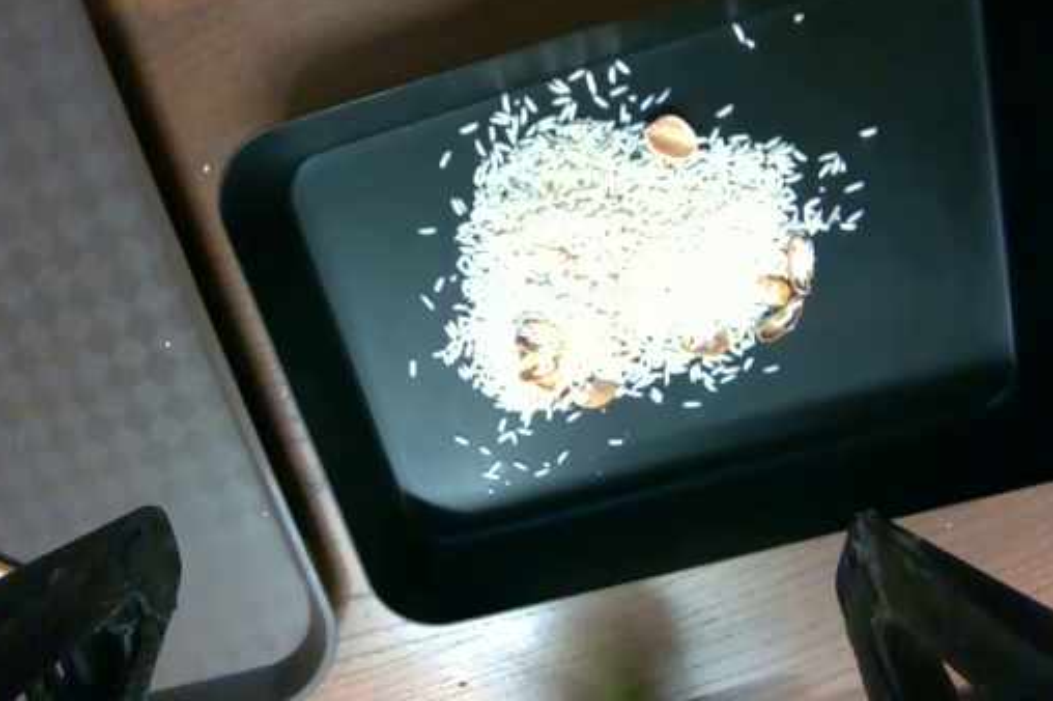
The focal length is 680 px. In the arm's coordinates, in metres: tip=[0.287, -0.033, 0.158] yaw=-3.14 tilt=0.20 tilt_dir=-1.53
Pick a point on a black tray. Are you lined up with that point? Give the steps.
Black tray: pixel (950, 397)
Spot straight below the gripper: (505, 317)
Gap right in the image: about 0.174 m
Gap up in the image: about -0.030 m
Image right, in the arm's axes = (cos(yaw), sin(yaw)) = (cos(-3.14), sin(-3.14)) = (-1.000, -0.002)
Image up, in the arm's axes = (-sin(yaw), cos(yaw)) = (0.002, -1.000)
Move = gap right * image right + gap up * image up = 0.174 * (-1.000, -0.002) + (-0.030) * (0.002, -1.000) = (-0.174, 0.030) m
Goal = tip + move = (0.287, -0.033) + (-0.174, 0.030) = (0.113, -0.003) m
Length of the move = sqrt((-0.174)^2 + 0.030^2) = 0.177 m
Lined up (within 0.02 m)? 0.177 >= 0.02, so no
